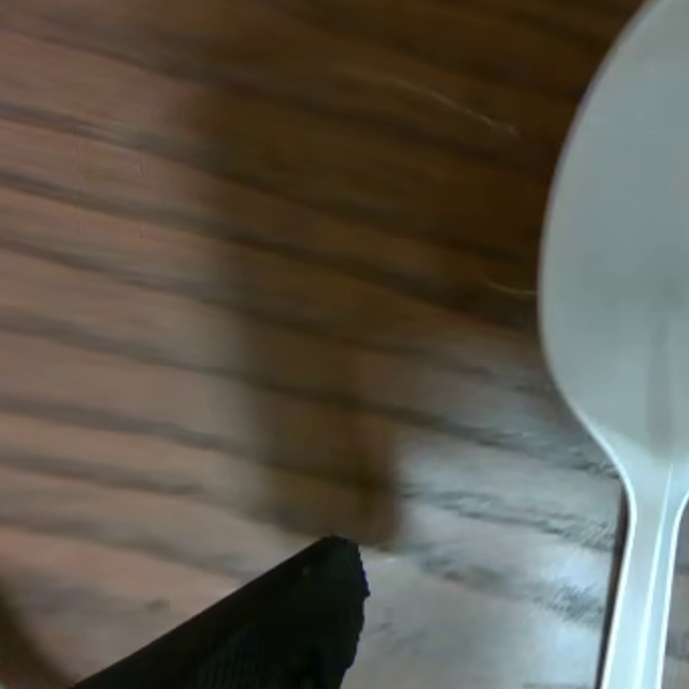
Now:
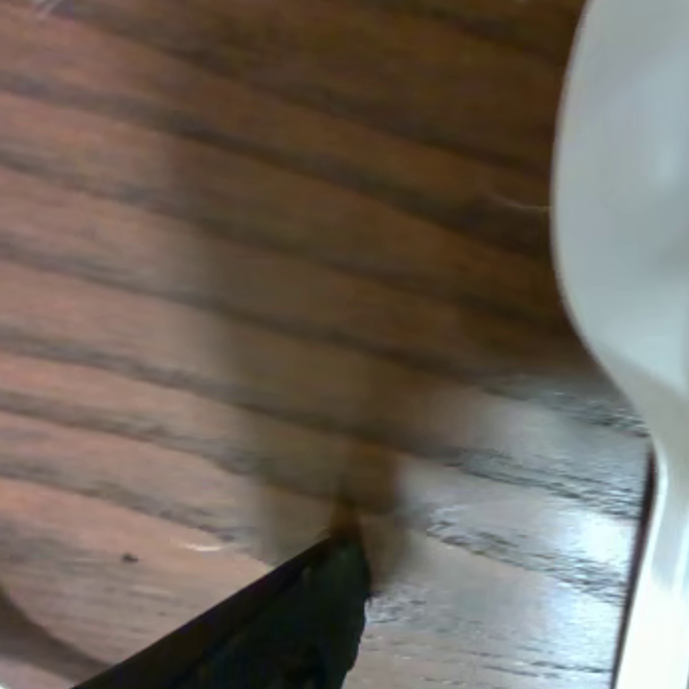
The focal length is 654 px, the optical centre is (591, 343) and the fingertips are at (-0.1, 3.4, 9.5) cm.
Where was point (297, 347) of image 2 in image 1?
[316, 411]
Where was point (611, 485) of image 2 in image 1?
[590, 521]
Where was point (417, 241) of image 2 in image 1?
[420, 319]
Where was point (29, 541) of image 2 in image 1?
[65, 594]
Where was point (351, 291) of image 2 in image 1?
[363, 362]
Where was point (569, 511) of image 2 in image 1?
[553, 545]
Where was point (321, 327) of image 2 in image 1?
[336, 393]
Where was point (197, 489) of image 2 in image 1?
[221, 538]
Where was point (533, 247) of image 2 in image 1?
[521, 323]
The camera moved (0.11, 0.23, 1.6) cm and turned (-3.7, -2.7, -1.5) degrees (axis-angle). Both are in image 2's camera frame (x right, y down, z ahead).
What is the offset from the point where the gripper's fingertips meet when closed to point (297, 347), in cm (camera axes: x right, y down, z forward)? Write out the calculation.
Match in image 1: (316, 411)
Lens distortion: small
Without the rotation = (316, 411) rotated by (3.7, 2.7, 1.5) degrees = (352, 361)
Disparity in x = 352 - 297 = 55 px
Pixels from centre = 352 - 591 = -239 px
Depth = (focal length * move right - pixels from centre * move ahead) / disparity = (654 * 0.11 - (-239) * 1.6) / 55 = (71.94 - (-382.4)) / 55 = 454.34 / 55 = 8.3 cm
Right of the camera = (x - centre x) * depth / focal length = (297 - 591) * 8.3 / 654 = -3.7 cm
Down from the camera = (y - centre y) * depth / focal length = (347 - 343) * 8.3 / 654 = 0.1 cm
From the fingertips = (right, down, depth) - fingertips = (-3.7, 0.1, 8.3) - (-0.1, 3.4, 9.5) = (-3.6, -3.3, -1.2) cm
Between the fingers? no
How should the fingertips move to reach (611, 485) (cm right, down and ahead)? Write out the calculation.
Match in image 1: (590, 521)
Lens distortion: small
Without the rotation = (590, 521) rotated by (3.7, 2.7, 1.5) degrees = (617, 477)
Disparity in y = 477 - 485 = -8 px, too small to triangulate
Depth by eye ~ 9.0 cm
Right of the camera = (x - centre x) * depth / focal length = (611 - 591) * 9.0 / 654 = 0.3 cm
Down from the camera = (y - centre y) * depth / focal length = (485 - 343) * 9.0 / 654 = 2.0 cm
From the fingertips = (right, down, depth) - fingertips = (0.3, 2.0, 9.0) - (-0.1, 3.4, 9.5) = (0.4, -1.4, -0.5) cm
Between the fingers? maybe
